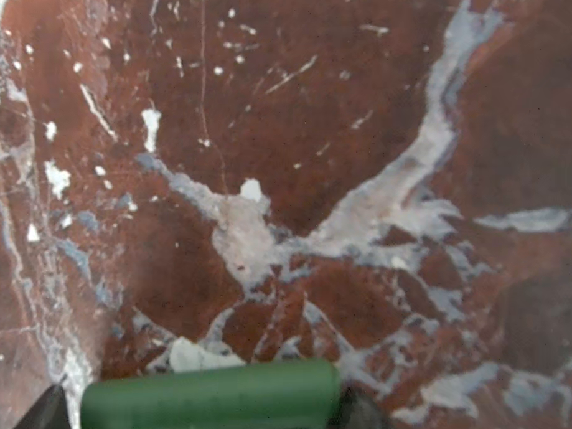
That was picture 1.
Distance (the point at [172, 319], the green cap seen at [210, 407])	2.1 centimeters
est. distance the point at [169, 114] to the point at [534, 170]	8.3 centimeters
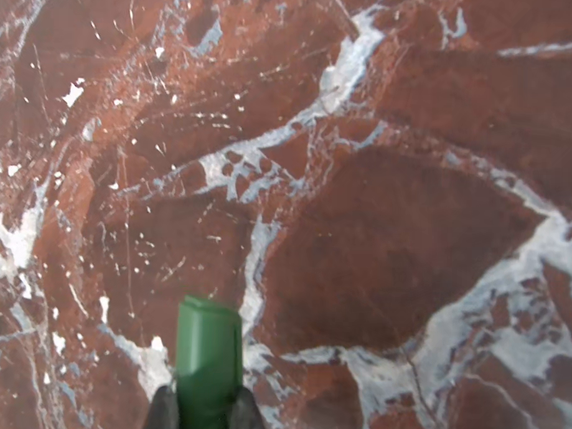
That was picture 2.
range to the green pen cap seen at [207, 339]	9.0 centimeters
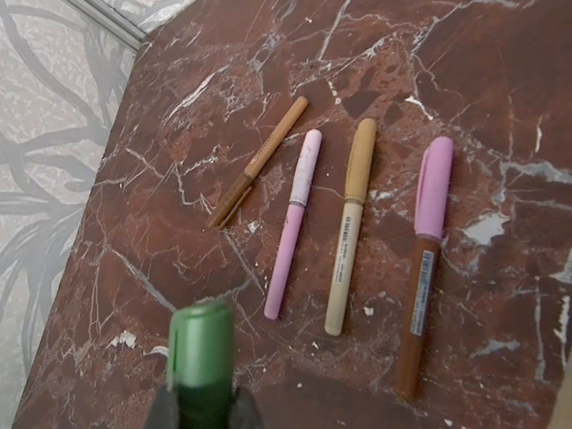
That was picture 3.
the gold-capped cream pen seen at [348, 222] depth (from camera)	29.6 centimeters
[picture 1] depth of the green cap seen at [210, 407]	9.4 centimeters
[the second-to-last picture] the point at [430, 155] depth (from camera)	14.9 centimeters
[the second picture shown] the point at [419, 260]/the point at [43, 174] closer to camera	the point at [419, 260]
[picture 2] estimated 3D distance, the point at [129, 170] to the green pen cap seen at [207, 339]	11.1 centimeters
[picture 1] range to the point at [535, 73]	10.3 centimeters
